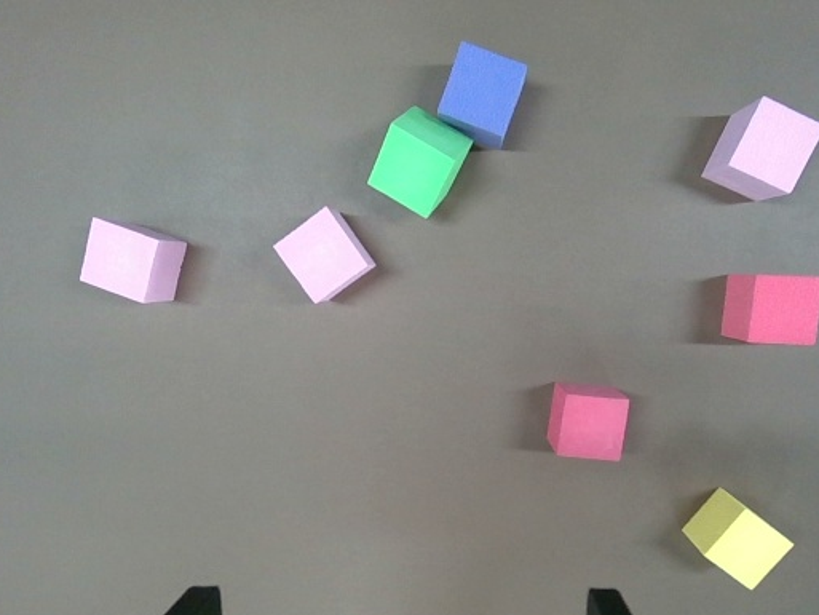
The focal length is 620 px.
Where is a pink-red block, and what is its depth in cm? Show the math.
Position in the image: (588, 414)
Opposite edges: (549, 417), (625, 426)
Size in the image = sqrt((625 - 549)**2 + (426 - 417)**2) = 77 px
Real size ~ 7.1 cm
Distance from the camera = focal length * real size / size in the image = 620 * 7.1 / 77 = 57.2 cm
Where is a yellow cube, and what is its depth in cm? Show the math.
Position in the image: (727, 531)
Opposite edges: (717, 564), (755, 515)
Size in the image = sqrt((755 - 717)**2 + (564 - 515)**2) = 62 px
Real size ~ 5.9 cm
Distance from the camera = focal length * real size / size in the image = 620 * 5.9 / 62 = 59.0 cm
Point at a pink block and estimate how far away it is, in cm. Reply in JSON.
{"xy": [765, 147], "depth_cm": 51.9}
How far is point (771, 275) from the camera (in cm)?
59.8
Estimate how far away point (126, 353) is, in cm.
63.5
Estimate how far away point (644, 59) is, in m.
0.566
